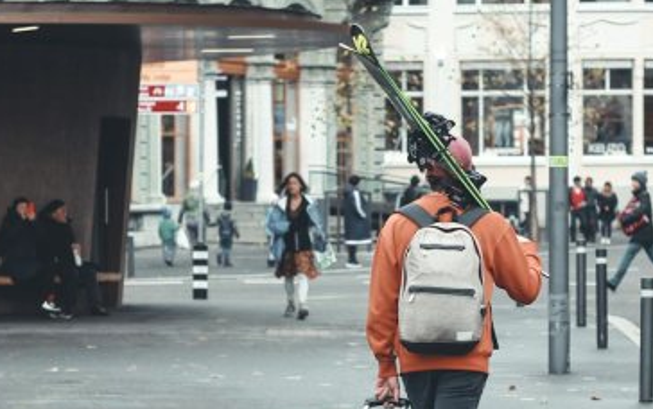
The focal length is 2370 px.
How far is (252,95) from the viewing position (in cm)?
5360

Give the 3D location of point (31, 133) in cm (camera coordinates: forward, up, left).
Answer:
(2668, 79, 331)

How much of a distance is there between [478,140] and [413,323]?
58.5 metres

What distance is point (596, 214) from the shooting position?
188 feet

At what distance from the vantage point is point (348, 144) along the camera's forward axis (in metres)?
57.7

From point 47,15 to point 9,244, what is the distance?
3.83 metres

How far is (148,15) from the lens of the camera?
23.4 metres

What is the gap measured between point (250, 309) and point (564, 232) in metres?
10.7

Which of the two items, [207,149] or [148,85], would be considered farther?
[207,149]

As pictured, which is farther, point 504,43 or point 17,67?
point 504,43

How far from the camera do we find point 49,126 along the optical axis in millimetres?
26816

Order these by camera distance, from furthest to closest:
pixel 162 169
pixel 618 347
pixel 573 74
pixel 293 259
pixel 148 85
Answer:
pixel 573 74 → pixel 162 169 → pixel 148 85 → pixel 293 259 → pixel 618 347

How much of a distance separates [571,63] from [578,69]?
45 centimetres

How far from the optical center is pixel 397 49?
2680 inches

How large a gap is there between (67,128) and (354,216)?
641 inches

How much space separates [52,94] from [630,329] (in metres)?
7.00

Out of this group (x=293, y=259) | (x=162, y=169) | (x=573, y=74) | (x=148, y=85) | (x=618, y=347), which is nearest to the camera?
(x=618, y=347)

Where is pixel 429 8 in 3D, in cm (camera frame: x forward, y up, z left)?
(6737, 559, -293)

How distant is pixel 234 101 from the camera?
175ft

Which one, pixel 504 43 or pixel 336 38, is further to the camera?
pixel 504 43

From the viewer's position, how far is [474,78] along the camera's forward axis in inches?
2655

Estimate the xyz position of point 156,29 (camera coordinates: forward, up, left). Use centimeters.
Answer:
(2482, 183, 177)

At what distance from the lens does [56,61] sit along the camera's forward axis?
2680cm
